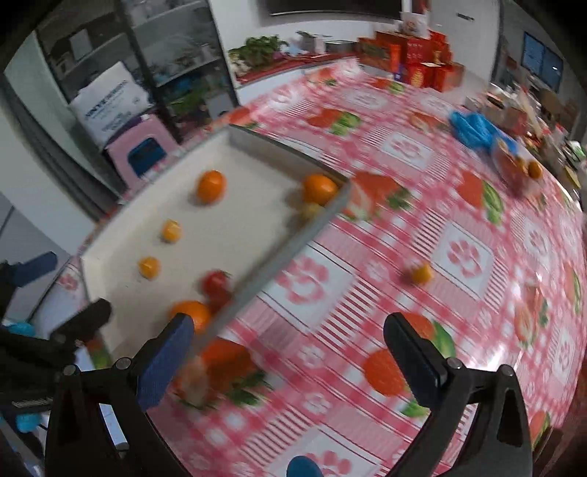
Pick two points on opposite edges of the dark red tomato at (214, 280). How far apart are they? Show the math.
Physical size ≈ 2.0 cm
Edge pixels: (211, 270), (218, 292)
Size in the image = √((218 - 211)² + (292 - 270)²) = 23 px
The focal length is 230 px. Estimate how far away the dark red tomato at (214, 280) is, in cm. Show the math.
Distance from the camera = focal length × physical size / size in the image = 230 × 2.0 / 23 = 20.0 cm
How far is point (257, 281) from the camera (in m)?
0.174
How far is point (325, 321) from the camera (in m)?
0.182
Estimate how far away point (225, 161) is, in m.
0.293
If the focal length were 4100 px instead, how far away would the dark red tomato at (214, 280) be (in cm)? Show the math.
Distance from the camera = focal length × physical size / size in the image = 4100 × 2.0 / 23 = 356.5 cm
